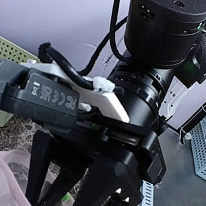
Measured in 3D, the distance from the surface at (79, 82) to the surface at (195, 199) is 68.6 cm.
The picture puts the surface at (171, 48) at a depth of 14.5 cm.
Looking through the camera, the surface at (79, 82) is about 11.4 cm away.
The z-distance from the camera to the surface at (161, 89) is 18.7 cm.
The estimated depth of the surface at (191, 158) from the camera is 78.8 cm.
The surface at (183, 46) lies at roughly 14.3 cm from the camera.
